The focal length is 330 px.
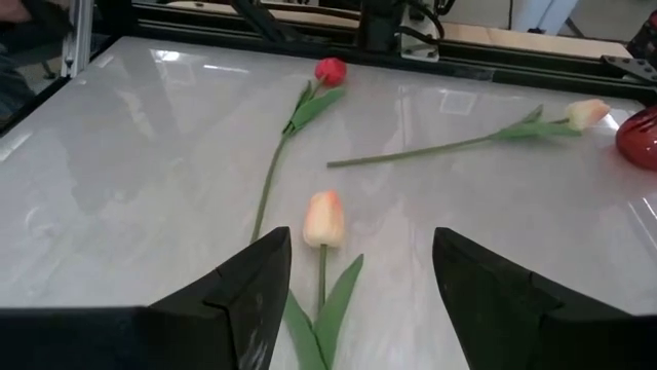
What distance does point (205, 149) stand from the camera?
13.20 inches

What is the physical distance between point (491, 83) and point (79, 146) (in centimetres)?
49.2

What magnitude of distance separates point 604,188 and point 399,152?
0.682 ft

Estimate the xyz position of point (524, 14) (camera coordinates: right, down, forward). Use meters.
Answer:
(1.483, -1.332, 2.560)

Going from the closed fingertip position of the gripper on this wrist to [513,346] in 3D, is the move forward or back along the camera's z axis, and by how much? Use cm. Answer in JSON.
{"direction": "back", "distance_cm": 4.3}

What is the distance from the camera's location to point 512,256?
27.5 cm

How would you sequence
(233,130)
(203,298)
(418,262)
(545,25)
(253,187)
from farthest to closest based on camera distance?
(545,25), (233,130), (253,187), (418,262), (203,298)

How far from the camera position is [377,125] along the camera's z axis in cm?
37.4

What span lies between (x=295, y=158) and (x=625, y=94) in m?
0.455

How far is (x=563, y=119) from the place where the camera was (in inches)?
15.35

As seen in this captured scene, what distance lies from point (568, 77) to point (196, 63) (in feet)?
1.641

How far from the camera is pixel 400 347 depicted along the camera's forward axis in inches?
8.81

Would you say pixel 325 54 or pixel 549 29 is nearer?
pixel 325 54

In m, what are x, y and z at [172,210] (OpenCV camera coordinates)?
(-0.140, 0.021, 0.286)

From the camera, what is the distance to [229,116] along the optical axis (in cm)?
37.1

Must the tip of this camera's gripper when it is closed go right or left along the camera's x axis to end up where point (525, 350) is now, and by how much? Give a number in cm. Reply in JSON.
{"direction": "right", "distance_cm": 2.6}

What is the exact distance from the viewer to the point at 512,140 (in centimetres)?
37.2

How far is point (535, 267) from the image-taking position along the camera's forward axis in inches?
10.59

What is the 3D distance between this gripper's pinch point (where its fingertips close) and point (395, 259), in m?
0.168

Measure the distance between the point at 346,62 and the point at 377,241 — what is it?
28.2 cm

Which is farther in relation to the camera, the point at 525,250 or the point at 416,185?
the point at 416,185

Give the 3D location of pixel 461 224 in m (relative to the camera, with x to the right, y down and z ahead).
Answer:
(0.113, 0.034, 0.293)

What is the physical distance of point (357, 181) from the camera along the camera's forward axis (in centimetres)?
31.9

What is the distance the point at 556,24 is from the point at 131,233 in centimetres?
324.6

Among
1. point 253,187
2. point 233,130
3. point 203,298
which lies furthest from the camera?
point 233,130

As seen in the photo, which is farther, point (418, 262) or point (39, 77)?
point (39, 77)

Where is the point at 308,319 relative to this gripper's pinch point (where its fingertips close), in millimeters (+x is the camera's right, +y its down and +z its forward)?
(-28, 74, 120)
